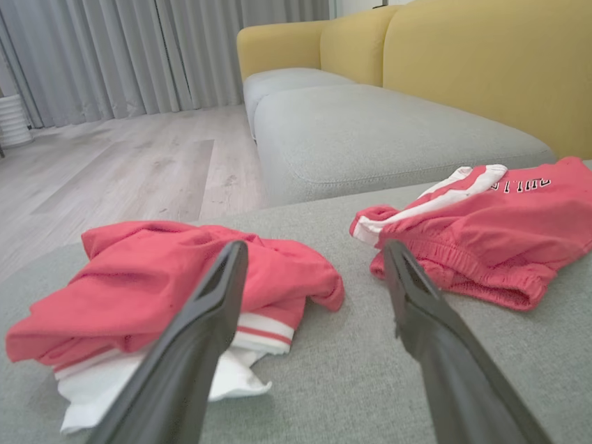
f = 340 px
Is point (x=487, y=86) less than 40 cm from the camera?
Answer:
No
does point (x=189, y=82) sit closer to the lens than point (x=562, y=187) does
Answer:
No
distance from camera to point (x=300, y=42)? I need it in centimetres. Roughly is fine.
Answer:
255
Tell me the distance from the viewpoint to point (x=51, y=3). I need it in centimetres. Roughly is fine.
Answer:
290
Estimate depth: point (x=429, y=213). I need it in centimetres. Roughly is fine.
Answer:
25
